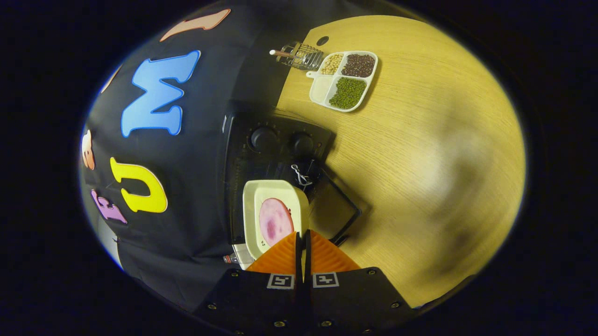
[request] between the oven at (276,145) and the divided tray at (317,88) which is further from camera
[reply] the divided tray
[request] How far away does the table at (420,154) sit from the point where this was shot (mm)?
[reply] 146 millimeters
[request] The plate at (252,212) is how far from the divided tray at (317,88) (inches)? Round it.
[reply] 12 inches
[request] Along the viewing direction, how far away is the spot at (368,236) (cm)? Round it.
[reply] 21 centimeters
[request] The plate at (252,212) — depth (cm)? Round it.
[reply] 24 centimeters
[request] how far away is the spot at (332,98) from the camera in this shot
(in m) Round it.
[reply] 0.25 meters
